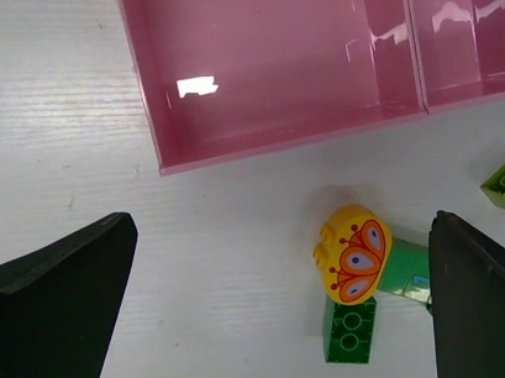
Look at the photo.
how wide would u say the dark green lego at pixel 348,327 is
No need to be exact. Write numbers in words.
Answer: Three centimetres
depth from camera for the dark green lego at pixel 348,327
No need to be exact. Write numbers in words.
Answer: Thirty-four centimetres
